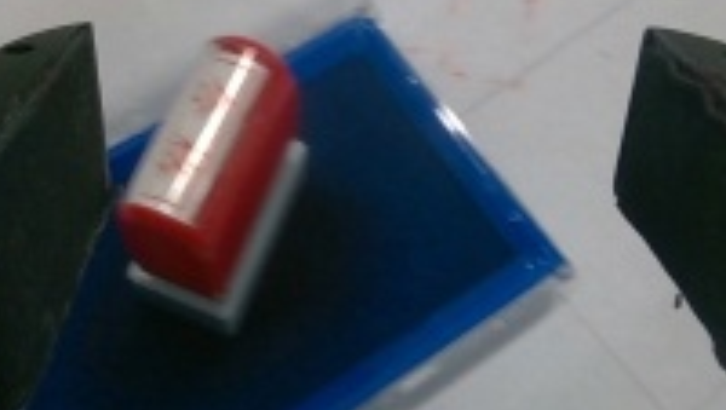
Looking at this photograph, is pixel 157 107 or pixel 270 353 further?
pixel 157 107

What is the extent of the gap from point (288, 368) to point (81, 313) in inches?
1.88

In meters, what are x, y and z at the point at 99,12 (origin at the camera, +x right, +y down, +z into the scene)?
(-0.075, -0.055, 0.217)

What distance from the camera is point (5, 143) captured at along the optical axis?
0.078 meters

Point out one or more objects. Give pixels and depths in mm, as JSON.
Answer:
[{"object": "red stamp", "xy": [205, 168], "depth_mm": 134}]

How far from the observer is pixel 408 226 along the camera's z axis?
188 mm

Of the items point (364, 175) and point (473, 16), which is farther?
point (473, 16)

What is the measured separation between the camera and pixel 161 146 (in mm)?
134

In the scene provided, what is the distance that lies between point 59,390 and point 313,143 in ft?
0.265

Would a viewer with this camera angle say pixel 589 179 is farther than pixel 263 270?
Yes

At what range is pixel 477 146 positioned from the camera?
8.38 inches

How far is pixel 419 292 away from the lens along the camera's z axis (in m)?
0.182

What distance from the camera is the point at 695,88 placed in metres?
0.095

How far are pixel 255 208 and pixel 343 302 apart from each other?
1.42 inches

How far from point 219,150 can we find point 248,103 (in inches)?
0.41

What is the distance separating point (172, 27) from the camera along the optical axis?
218 millimetres

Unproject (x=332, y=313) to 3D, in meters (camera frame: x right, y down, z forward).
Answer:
(-0.007, 0.024, 0.178)

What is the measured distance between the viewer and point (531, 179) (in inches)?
8.31
